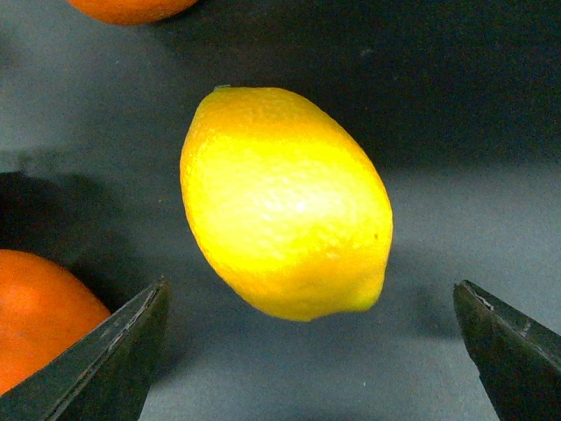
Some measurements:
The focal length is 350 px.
**Question:** In this photo, does the shelf at column 456, row 132 lie less than 8 cm from the point the shot was taken from?
**Answer:** no

**Question:** depth check: the lemon at column 285, row 202 beyond the spot at pixel column 493, row 193?
**Answer:** no

**Question:** What distance separates the spot at pixel column 27, row 162 from the camera, in cm?
**Answer:** Its depth is about 18.3 cm.

**Question:** How far does the camera sit from the spot at pixel column 80, row 294, in cm?
**Answer:** The spot at pixel column 80, row 294 sits about 14.0 cm away.

**Question:** How far is the spot at pixel column 465, row 17 from where the picture was taken, in cm?
**Answer:** It's 14.1 cm away.

**Question:** Give me the range from the camera to the spot at pixel column 451, row 180. In cm, please.
**Answer:** Close to 13.6 cm.

**Question:** From the viewpoint of this shot, is the spot at pixel column 144, row 325 under 20 cm away?
**Answer:** yes

